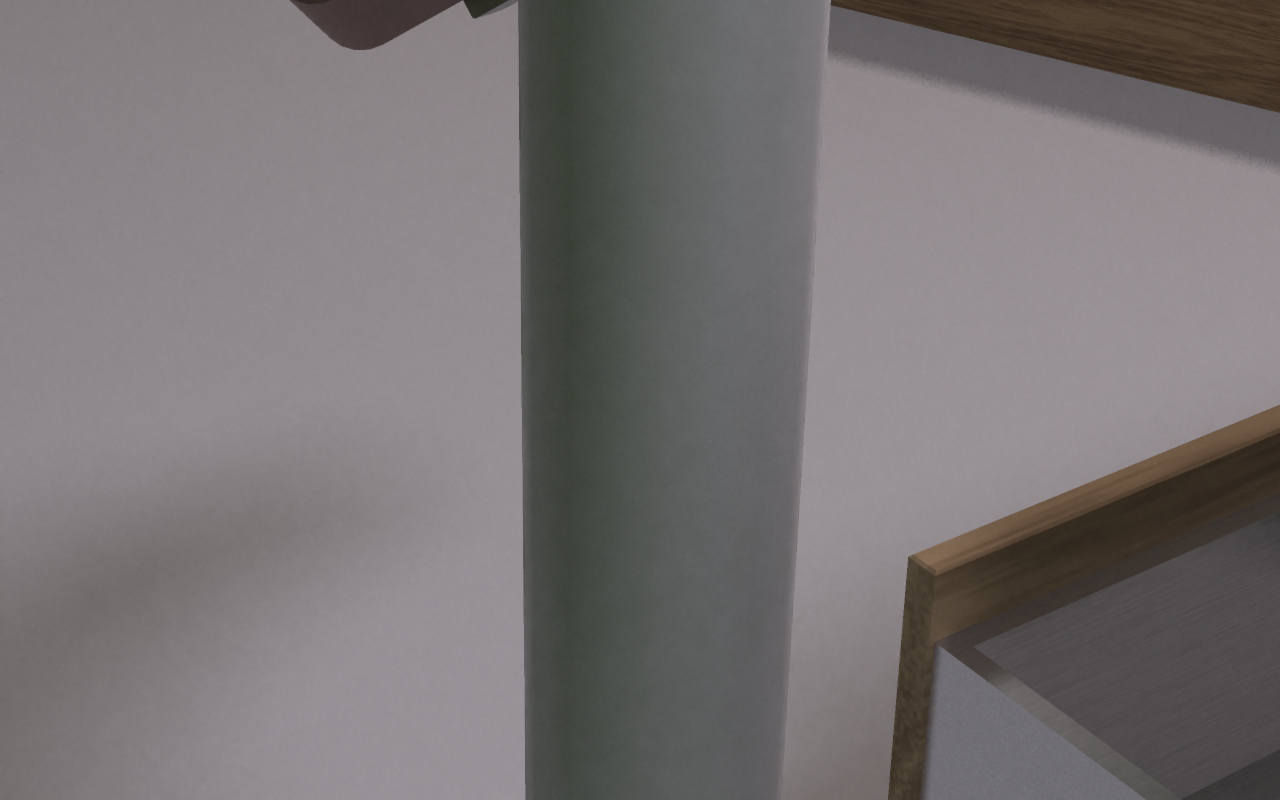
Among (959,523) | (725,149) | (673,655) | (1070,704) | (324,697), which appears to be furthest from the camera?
(959,523)

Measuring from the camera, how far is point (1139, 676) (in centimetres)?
78.9

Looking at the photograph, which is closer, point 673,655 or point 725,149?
point 725,149

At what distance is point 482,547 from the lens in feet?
3.269

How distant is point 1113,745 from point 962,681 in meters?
0.096

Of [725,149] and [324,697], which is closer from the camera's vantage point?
[725,149]

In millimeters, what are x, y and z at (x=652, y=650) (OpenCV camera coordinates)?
(2, 47, 471)

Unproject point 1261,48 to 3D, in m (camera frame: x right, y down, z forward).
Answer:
(0.340, -0.192, 1.368)

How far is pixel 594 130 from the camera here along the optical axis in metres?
0.418

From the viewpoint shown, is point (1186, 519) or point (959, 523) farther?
point (959, 523)

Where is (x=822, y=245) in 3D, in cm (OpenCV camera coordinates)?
(9.0, -7.6, 123.0)

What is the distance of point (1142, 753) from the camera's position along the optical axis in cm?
80.9

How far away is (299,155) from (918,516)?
44.8cm

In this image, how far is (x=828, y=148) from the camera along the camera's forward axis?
4.360ft

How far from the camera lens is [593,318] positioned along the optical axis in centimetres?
43.7

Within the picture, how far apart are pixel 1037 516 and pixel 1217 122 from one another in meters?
0.678

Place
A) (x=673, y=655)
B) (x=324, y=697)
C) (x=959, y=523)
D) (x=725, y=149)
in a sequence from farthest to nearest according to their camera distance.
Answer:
(x=959, y=523) > (x=324, y=697) > (x=673, y=655) > (x=725, y=149)

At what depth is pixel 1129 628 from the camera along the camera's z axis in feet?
2.538

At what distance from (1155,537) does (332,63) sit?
76.1 centimetres

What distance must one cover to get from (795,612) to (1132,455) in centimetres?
19.1

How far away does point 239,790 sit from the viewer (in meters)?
0.865

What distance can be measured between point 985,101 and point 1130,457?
0.375 metres

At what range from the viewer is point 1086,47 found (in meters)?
1.426
